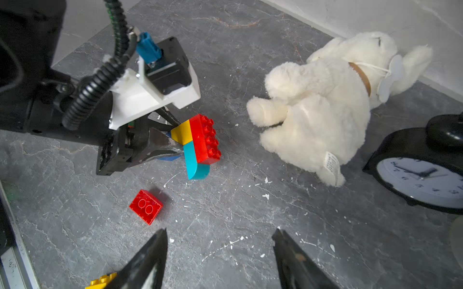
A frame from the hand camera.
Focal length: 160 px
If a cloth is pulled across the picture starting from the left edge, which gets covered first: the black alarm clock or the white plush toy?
The white plush toy.

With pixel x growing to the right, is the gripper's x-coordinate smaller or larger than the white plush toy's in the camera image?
Smaller.

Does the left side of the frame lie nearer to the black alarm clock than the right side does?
No.

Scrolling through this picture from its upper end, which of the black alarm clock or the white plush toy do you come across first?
The white plush toy.

